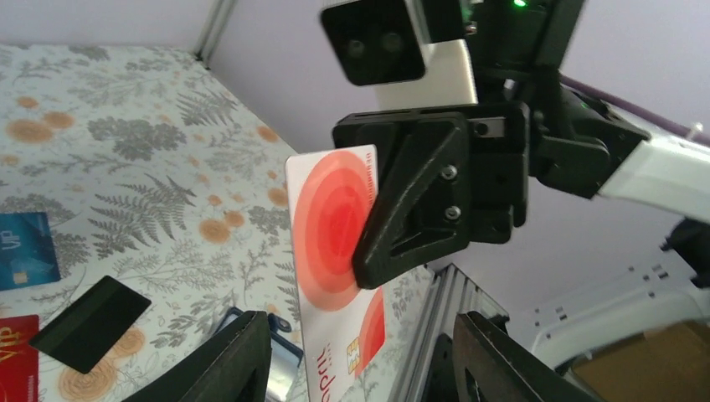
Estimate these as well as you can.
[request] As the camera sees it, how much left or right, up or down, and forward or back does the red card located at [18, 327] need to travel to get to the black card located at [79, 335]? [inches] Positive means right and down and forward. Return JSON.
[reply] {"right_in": 1.4, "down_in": 0.6, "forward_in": 0.8}
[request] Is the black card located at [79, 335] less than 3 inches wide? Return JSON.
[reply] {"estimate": true}
